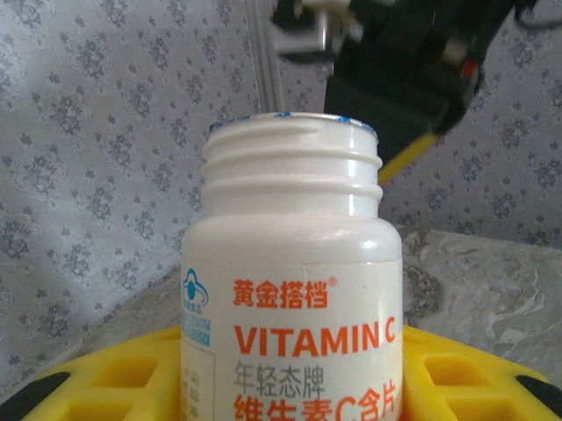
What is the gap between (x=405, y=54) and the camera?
154mm

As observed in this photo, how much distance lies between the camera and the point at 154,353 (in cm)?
7.2

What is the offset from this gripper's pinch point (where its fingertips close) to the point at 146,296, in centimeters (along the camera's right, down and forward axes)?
(-22.9, 10.5, 46.8)

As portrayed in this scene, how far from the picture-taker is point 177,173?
0.622m

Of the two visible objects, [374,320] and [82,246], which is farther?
[82,246]

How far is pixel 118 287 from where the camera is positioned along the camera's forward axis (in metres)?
0.549

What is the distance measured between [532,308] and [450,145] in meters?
0.315

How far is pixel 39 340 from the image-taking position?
1.518 feet

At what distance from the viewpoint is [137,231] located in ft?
1.859

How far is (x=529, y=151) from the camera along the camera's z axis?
1.859 ft

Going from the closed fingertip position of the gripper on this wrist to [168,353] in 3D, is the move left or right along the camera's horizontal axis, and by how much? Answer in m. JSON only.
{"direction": "left", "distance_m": 0.026}

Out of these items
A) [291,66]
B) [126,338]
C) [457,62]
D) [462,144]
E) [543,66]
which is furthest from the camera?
[291,66]

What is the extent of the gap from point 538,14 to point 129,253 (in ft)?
2.345

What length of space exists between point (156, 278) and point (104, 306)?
0.096 meters

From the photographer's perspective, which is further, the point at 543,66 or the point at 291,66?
the point at 291,66

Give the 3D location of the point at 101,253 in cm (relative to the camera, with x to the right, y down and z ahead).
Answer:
(-28.0, 6.4, 52.1)

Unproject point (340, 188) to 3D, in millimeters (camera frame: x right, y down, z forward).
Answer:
(9, -4, 58)

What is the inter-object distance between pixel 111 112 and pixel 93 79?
0.162ft

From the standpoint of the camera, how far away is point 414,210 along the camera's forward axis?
71.5 cm

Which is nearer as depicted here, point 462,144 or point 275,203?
point 275,203

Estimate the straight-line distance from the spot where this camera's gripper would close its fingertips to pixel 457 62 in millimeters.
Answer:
138

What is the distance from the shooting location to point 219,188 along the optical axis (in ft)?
0.202

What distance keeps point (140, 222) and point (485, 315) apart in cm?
52.4

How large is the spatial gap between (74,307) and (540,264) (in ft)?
2.254

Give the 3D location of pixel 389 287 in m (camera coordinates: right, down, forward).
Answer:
(0.018, 0.013, 0.060)

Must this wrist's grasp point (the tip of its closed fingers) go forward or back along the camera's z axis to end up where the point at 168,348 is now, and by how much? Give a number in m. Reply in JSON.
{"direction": "back", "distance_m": 0.019}

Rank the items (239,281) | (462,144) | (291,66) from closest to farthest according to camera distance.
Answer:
1. (239,281)
2. (462,144)
3. (291,66)
